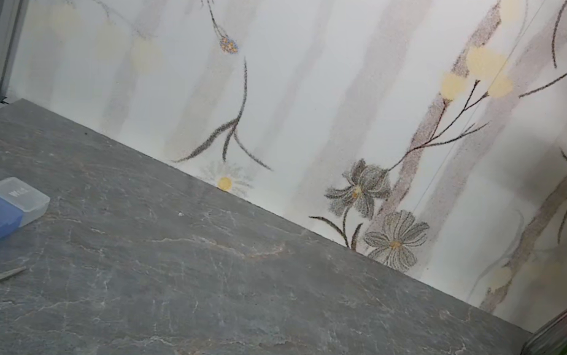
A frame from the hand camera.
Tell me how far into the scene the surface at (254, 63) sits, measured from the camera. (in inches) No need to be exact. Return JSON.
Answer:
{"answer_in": 22}
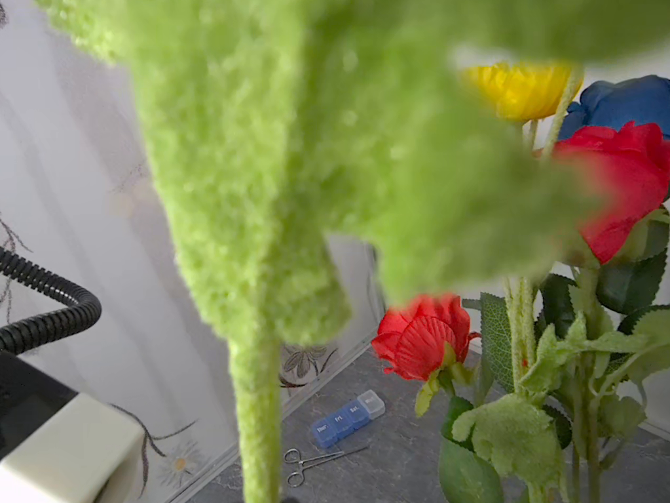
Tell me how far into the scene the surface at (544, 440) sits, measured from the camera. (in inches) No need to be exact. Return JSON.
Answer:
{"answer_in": 9}
